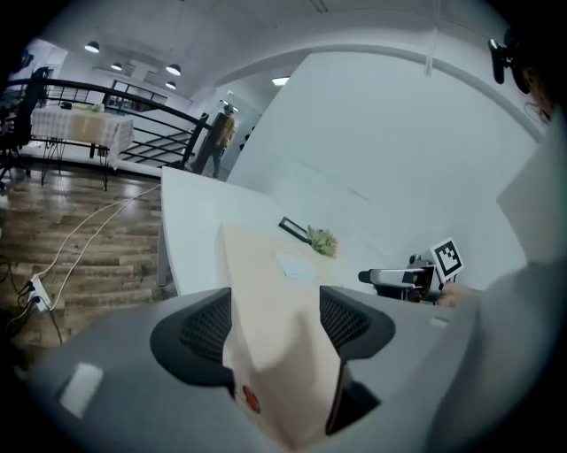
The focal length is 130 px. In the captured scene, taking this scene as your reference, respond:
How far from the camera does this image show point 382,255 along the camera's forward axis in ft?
1.584

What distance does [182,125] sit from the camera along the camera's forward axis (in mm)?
1952

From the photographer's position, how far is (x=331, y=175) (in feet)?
2.098

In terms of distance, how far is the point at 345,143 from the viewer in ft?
1.973

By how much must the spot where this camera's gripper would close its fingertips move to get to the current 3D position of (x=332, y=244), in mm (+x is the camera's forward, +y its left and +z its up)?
(421, -208, -35)

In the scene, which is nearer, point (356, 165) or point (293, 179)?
point (356, 165)

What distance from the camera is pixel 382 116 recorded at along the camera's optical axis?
47.9 centimetres

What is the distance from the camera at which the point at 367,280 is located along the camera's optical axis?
0.186 meters

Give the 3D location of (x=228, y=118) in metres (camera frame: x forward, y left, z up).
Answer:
(1.742, 0.846, 1.707)

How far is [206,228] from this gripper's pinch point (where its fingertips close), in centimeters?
27.3

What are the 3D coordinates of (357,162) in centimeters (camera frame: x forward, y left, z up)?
(56.6, -37.4, 29.9)

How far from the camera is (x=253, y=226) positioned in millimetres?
426

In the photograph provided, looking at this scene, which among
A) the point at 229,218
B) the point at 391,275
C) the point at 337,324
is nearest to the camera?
the point at 337,324

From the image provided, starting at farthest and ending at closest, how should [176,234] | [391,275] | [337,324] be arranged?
[176,234] > [391,275] > [337,324]

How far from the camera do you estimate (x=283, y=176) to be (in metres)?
0.820

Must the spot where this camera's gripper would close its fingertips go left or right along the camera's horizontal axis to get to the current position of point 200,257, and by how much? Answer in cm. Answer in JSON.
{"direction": "left", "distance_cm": 16.4}

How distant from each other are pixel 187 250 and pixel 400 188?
0.762 m

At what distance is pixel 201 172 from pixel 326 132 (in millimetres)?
2213

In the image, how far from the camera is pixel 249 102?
3.645 metres

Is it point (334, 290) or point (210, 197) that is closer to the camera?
point (334, 290)

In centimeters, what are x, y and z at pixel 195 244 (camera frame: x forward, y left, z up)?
(24.8, 17.7, -4.4)

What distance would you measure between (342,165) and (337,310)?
0.701 metres

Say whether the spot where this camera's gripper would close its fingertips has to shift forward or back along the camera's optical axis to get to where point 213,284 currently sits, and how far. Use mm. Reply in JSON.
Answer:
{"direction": "forward", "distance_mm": 98}

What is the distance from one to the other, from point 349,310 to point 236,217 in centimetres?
40.5

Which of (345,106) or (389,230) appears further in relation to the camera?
(345,106)

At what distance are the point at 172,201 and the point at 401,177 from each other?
84.2 cm

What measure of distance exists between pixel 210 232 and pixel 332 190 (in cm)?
57.4
